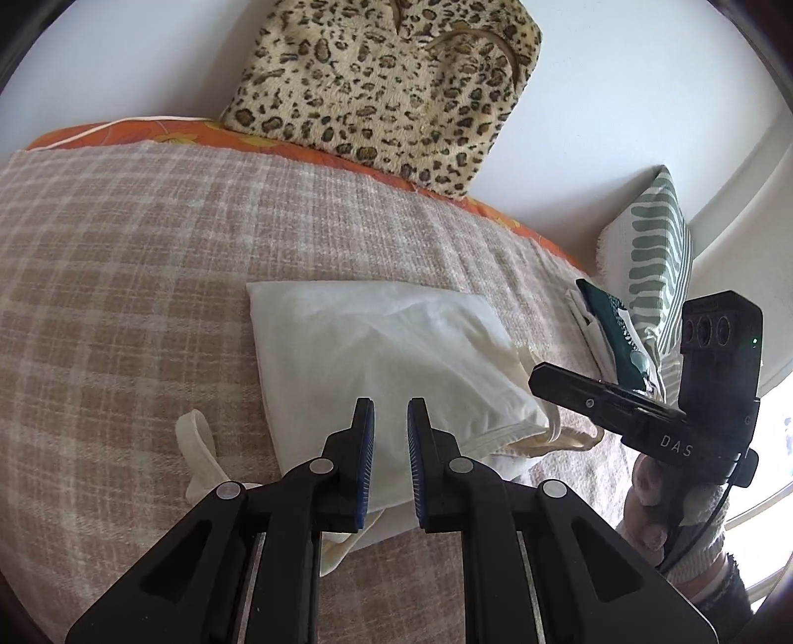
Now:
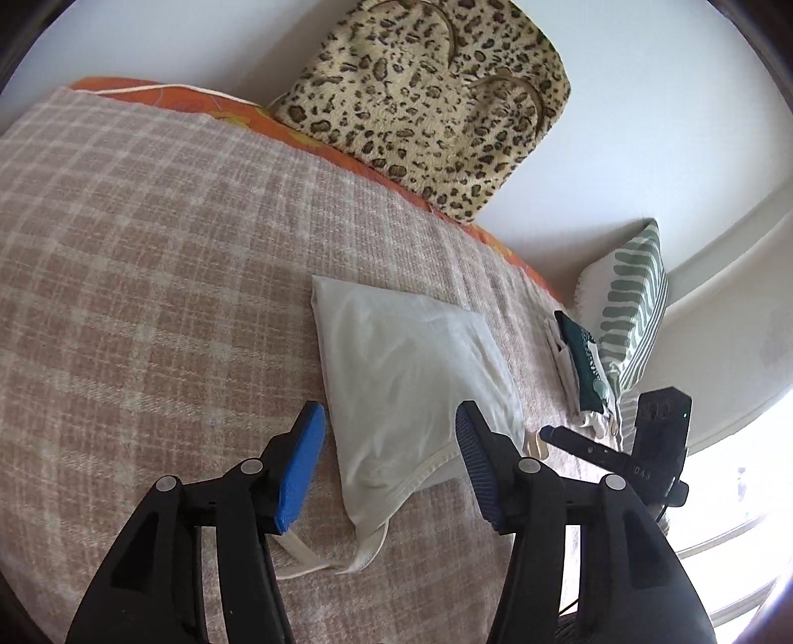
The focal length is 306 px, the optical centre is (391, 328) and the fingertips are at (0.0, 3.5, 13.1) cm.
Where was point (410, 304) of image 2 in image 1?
[377, 294]
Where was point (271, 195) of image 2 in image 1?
[211, 205]
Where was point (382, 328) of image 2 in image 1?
[335, 327]
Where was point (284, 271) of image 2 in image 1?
[220, 285]
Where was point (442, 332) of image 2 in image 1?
[419, 320]
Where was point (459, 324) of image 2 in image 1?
[446, 309]
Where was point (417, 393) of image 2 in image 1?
[384, 394]
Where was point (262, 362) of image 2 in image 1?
[192, 394]
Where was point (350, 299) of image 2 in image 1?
[290, 300]
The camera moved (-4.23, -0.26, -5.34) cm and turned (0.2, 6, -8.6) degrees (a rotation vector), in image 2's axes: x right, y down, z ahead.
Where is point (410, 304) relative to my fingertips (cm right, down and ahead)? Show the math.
Same point in image 1: (377, 294)
Lens distortion: small
Without the rotation = (377, 294) rotated by (-0.2, -6, 8.6) degrees = (350, 291)
Shift in x = 350 - 410 = -60 px
Pixels from centre = 350 - 391 = -41 px
Depth = (focal length · move right - pixels from centre · move ahead) / shift = (306 · (-4.23) - (-41) · (-5.34)) / (-60) = (-1294.38 - 218.94) / (-60) = -1513.32 / (-60) = 25.2 cm
Right of the camera = (x - centre x) · depth / focal length = (410 - 391) · 25.2 / 306 = 1.6 cm
Down from the camera = (y - centre y) · depth / focal length = (304 - 328) · 25.2 / 306 = -2.0 cm
From the fingertips = (right, down, depth) - fingertips = (1.6, -2.0, 25.2) - (0.0, 3.5, 13.1) = (1.6, -5.5, 12.1) cm
Between the fingers? no
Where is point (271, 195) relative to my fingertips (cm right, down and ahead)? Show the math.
Same point in image 1: (211, 205)
Lens distortion: too large to triangulate
Depth by eye ≈ 24.0 cm
Right of the camera ≈ -10.7 cm
Down from the camera ≈ -11.9 cm
From the fingertips = (right, down, depth) - fingertips = (-10.7, -11.9, 24.0) - (0.0, 3.5, 13.1) = (-10.7, -15.4, 10.9) cm
Between the fingers? no
